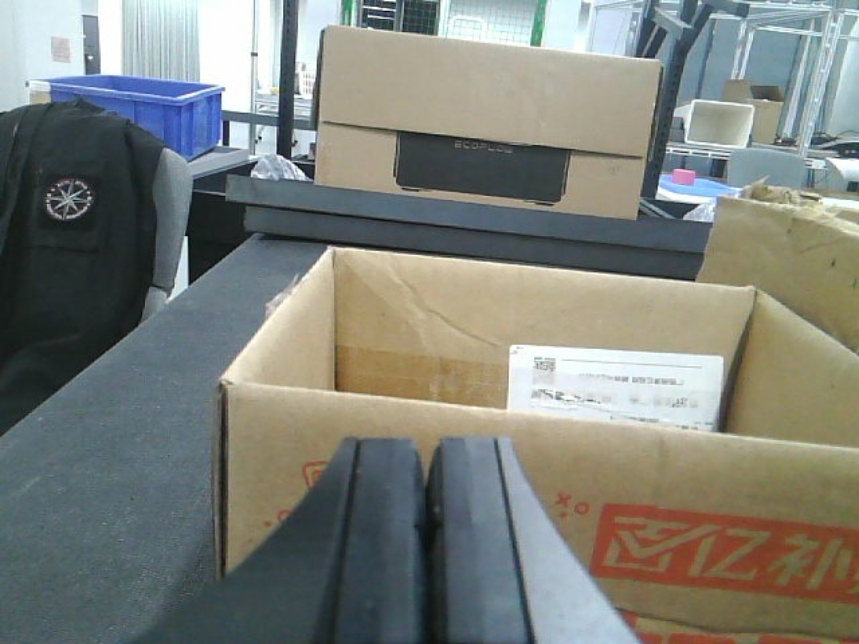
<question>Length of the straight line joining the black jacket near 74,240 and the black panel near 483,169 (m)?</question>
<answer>Looks like 0.63 m.</answer>
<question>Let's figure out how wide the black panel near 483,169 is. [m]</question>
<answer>Something like 0.08 m.</answer>
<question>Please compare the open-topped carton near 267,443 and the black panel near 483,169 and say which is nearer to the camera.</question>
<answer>Going with the open-topped carton.</answer>
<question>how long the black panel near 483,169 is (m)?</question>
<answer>It comes to about 0.24 m.</answer>
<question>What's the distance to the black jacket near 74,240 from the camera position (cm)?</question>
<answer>About 102 cm from the camera.</answer>
